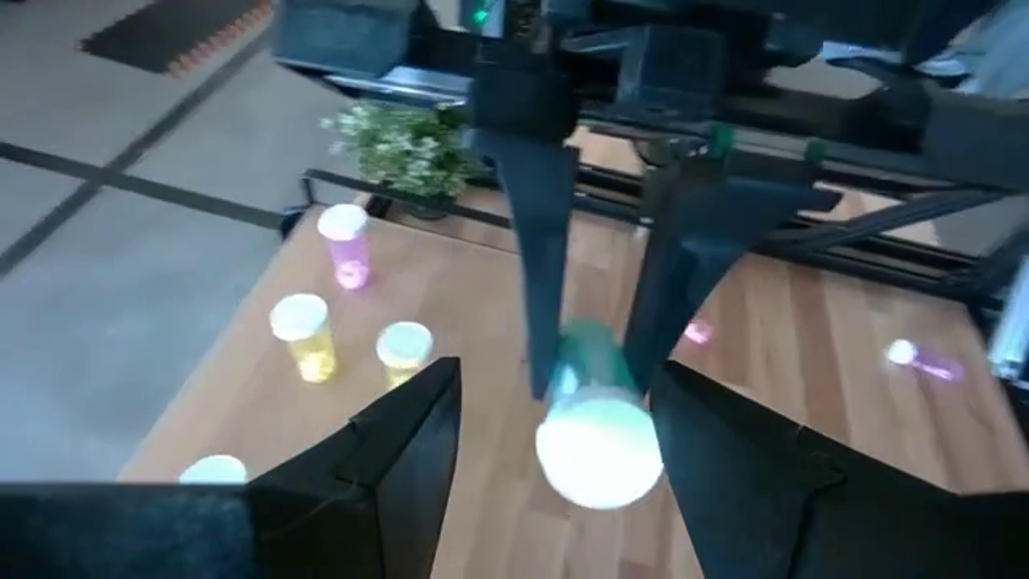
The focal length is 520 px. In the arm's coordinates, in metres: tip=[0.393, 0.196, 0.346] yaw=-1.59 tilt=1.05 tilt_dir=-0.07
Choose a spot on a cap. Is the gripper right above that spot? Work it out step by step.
Cap: pixel (598, 451)
Going straight down, the gripper lands at: (555, 417)
Gap right in the picture ≈ 0.010 m
Gap up in the picture ≈ -0.006 m
Picture right, in the arm's axes = (cos(yaw), sin(yaw)) = (cos(-1.59), sin(-1.59)) = (-0.019, -1.000)
Picture up, in the arm's axes = (-sin(yaw), cos(yaw)) = (1.000, -0.019)
Move = gap right × picture right + gap up × picture up = 0.010 × (-0.019, -1.000) + (-0.006) × (1.000, -0.019) = (-0.006, -0.010) m
Target = tip + move = (0.393, 0.196) + (-0.006, -0.010) = (0.387, 0.186) m
Length of the move = √((-0.006)² + (-0.010)²) = 0.012 m
Lined up (within 0.02 m)? 0.012 < 0.02, so yes
